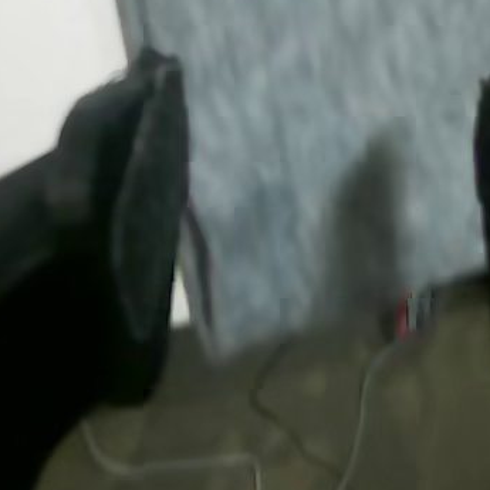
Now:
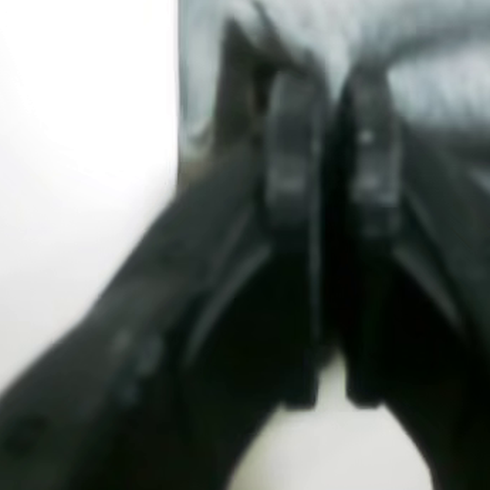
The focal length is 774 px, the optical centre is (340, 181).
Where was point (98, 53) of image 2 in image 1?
out of view
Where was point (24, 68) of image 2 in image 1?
out of view
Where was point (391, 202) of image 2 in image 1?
on the gripper
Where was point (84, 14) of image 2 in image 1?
out of view
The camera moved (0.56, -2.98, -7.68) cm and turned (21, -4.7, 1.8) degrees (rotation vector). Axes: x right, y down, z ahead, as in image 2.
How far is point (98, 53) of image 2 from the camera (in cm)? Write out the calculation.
Match in image 1: out of view, so can't triangulate
Estimated depth ≈ 19.6 cm
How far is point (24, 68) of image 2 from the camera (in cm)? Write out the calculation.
Match in image 1: out of view, so can't triangulate
Estimated depth ≈ 19.2 cm
